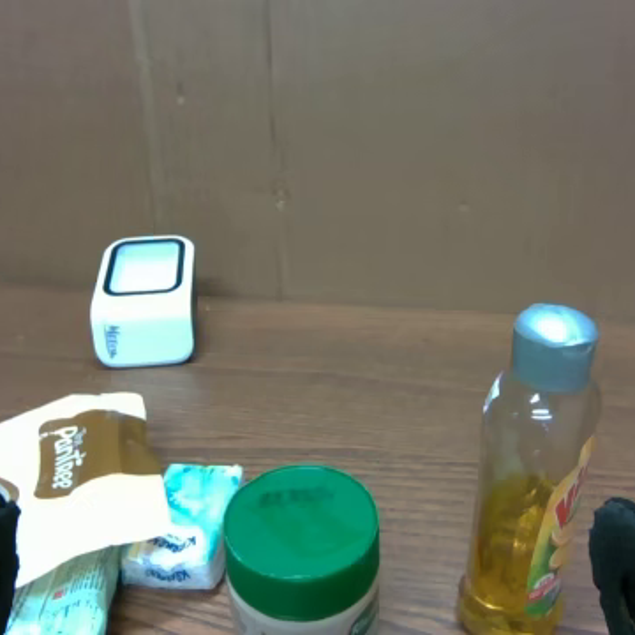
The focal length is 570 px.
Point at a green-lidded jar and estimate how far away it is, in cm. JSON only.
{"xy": [300, 514], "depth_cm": 23.5}
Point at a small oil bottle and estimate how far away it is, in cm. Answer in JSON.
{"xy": [544, 397], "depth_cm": 22.1}
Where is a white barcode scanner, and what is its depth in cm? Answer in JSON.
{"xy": [143, 284], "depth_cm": 52.5}
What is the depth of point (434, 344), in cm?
55.1
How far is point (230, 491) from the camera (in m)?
0.338
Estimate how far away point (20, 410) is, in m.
0.466
